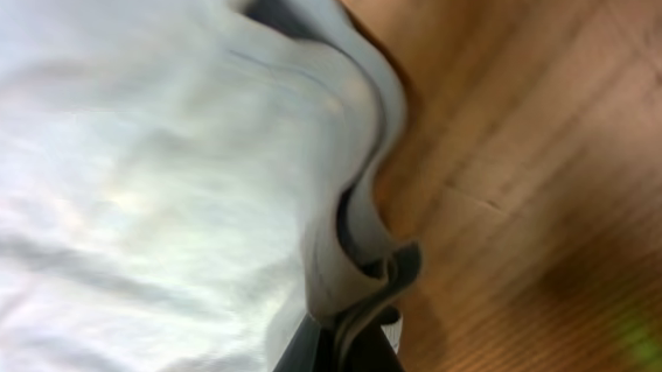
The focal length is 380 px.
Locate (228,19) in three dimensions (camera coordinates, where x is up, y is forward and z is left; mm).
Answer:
(37, 85, 23)

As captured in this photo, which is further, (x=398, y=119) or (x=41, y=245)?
(x=41, y=245)

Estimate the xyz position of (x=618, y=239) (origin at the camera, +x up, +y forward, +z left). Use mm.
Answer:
(-14, 93, -73)

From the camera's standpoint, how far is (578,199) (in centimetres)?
9.0

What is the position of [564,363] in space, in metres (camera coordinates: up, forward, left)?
(-0.058, 0.122, -0.077)

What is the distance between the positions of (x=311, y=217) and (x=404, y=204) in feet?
0.087

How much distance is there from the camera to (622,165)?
83 mm

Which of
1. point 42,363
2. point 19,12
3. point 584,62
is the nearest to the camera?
point 584,62

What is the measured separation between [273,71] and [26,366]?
0.246 metres

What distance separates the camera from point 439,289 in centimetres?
11.7

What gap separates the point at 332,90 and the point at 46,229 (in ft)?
0.430

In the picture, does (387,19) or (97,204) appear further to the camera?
(97,204)

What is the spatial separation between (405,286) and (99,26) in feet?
0.364

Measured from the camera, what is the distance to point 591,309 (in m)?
0.108

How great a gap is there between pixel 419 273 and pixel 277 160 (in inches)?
2.16

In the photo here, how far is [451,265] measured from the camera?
11.1 cm

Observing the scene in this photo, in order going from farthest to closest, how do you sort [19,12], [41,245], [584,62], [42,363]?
[42,363], [41,245], [19,12], [584,62]

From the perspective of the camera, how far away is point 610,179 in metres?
0.085

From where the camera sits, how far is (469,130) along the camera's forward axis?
0.285ft

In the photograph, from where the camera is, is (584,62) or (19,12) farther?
(19,12)

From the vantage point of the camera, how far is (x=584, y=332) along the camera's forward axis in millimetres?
113

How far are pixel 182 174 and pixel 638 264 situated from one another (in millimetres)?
127

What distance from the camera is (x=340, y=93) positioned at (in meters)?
0.086
